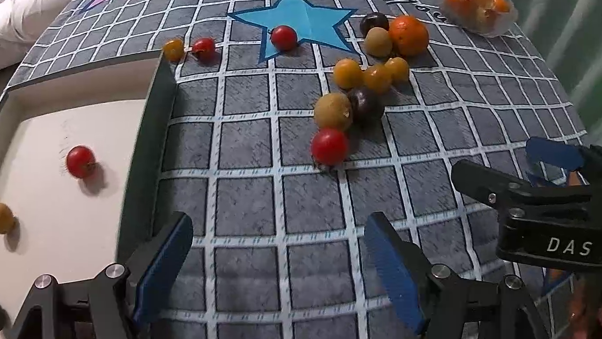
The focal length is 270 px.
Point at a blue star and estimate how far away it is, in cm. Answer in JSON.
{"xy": [315, 24], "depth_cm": 24.8}
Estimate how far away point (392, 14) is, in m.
0.26
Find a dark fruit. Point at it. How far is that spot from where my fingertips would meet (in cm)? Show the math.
Where the fingertips would meet: pixel (277, 214), depth ≈ 13.1 cm
Dark fruit: pixel (367, 108), depth ≈ 17.0 cm
Ahead = object depth − fingertip depth = 17.0 − 13.1 = 3.9 cm
Right of the fingertips ≈ 5.8 cm
Down from the fingertips ≈ -5.7 cm
Total distance = √(ahead² + right² + down²) = √(3.9² + 5.8² + (-5.7)²) = 9.0 cm
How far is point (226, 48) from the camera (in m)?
0.23
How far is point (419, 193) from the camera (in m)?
0.15
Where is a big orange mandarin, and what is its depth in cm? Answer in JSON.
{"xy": [407, 32], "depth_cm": 20.3}
